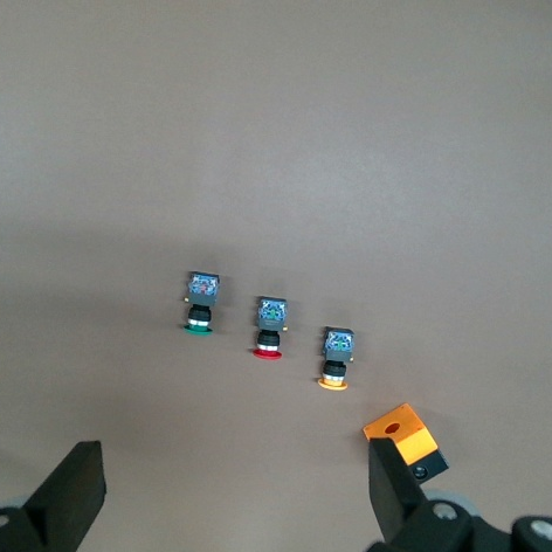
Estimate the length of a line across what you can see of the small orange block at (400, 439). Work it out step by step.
Real size ≈ 7.0 cm
Edge pixels: (386, 416), (414, 461)
Size in pixels = sqrt((414 - 386)^2 + (461 - 416)^2) = 53 px
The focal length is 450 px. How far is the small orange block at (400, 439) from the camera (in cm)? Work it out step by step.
Depth = focal length * real size / size in pixels = 450 * 7.0 / 53 = 59.4 cm
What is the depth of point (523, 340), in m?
0.61
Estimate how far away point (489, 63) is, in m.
0.55
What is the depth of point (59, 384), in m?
0.61
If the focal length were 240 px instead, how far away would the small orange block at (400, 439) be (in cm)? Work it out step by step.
Depth = focal length * real size / size in pixels = 240 * 7.0 / 53 = 31.7 cm
